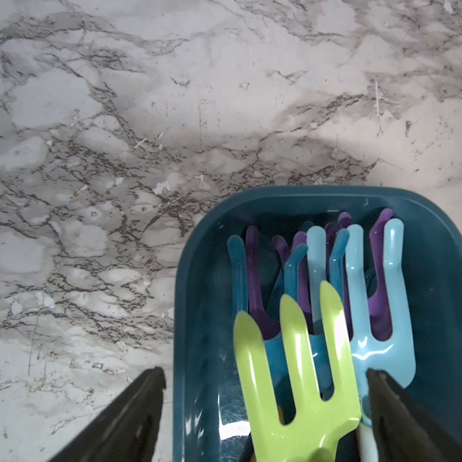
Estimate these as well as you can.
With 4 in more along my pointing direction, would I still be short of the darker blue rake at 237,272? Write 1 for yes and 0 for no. 0
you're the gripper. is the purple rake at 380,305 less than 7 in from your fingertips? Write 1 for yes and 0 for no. 1
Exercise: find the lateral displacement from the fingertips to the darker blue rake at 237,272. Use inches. 0.6 in to the left.
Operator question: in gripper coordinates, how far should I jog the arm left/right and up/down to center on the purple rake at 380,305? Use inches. Aligning the claw with the purple rake at 380,305 in the gripper frame takes 3.1 in to the right and 1.1 in down.
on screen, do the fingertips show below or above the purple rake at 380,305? The fingertips appear below the purple rake at 380,305 in the camera image.
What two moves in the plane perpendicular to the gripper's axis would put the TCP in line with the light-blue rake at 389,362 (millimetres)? The gripper should go 79 mm to the right and 52 mm down.
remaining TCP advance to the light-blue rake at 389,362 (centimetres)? 4.9 cm along the approach axis.
